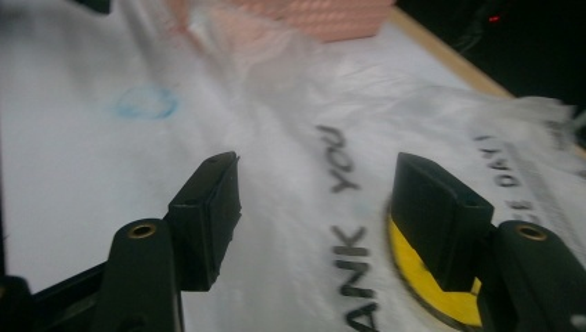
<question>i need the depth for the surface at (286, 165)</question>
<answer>~0.258 m</answer>
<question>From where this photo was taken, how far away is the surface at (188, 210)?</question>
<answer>~0.069 m</answer>
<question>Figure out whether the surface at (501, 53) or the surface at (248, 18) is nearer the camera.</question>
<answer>the surface at (248, 18)</answer>
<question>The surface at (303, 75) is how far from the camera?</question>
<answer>~0.340 m</answer>
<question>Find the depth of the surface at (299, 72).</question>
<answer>~0.342 m</answer>
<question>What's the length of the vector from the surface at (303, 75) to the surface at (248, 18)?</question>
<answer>~0.085 m</answer>
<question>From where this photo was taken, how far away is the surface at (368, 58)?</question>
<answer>~0.396 m</answer>
